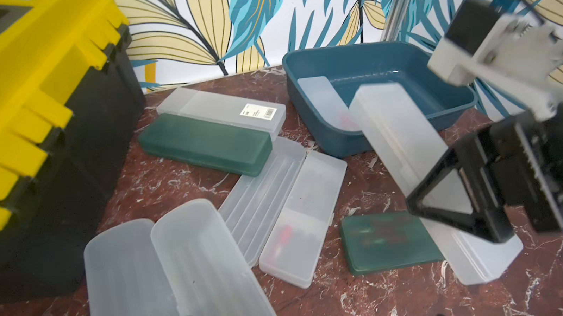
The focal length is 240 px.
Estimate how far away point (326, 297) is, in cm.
29.4
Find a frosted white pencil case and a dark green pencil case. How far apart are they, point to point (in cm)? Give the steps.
Frosted white pencil case: at (396, 127), depth ≈ 23.9 cm
Dark green pencil case: at (378, 239), depth ≈ 32.0 cm
Offset in the image plane ≈ 12.2 cm
Depth offset = 32.0 - 23.9 = 8.1 cm
Straight-line distance = √(offset in the image plane² + depth offset²) = √(12.2² + 8.1²) = 14.6 cm
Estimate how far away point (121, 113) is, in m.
0.355
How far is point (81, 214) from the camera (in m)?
0.270
